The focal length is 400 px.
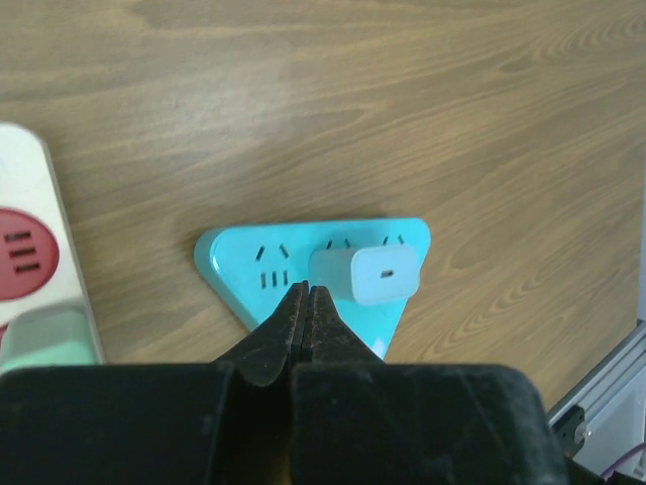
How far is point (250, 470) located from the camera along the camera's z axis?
0.053 m

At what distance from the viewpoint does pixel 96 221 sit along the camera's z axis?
191mm

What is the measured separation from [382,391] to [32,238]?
17.0cm

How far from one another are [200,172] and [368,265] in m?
0.103

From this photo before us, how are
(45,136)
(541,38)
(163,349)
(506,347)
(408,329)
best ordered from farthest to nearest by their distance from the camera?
1. (506,347)
2. (541,38)
3. (408,329)
4. (163,349)
5. (45,136)

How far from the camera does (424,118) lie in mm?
290

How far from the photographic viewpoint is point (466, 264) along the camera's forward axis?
0.346m

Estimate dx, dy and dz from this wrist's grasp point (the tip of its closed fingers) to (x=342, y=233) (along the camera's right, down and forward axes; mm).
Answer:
(16, -25, 83)

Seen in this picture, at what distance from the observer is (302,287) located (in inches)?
5.47

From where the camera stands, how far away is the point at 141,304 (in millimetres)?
209

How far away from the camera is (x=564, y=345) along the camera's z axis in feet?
1.554

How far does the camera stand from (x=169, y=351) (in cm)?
22.1

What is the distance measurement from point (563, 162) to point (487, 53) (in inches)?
6.26

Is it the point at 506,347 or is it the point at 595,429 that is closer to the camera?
the point at 506,347

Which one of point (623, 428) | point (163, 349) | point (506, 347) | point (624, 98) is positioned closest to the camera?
point (163, 349)

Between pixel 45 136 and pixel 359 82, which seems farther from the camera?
pixel 359 82

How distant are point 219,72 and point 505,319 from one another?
34.3 centimetres

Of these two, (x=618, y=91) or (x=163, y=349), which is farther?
(x=618, y=91)

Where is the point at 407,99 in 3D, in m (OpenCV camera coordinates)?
(0.058, -0.105, 0.278)

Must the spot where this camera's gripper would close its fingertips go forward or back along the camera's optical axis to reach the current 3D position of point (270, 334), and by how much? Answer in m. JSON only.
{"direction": "back", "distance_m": 0.055}

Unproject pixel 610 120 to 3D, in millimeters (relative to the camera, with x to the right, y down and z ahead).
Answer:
(315, -141, 433)

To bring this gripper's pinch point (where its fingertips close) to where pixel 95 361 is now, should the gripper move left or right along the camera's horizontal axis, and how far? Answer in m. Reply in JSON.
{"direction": "left", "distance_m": 0.074}

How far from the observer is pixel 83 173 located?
0.184m

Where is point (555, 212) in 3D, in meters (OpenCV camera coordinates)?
(0.240, -0.037, 0.409)

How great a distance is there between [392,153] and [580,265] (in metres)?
0.321

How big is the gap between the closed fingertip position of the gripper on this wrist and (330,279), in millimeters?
51

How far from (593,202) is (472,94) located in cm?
24.1
